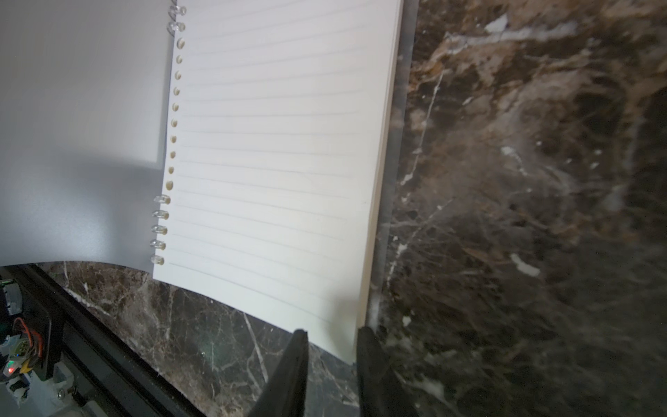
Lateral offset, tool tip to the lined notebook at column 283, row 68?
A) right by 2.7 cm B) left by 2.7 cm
B
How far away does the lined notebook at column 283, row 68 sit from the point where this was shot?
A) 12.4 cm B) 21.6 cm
A
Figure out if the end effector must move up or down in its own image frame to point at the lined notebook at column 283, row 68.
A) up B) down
A
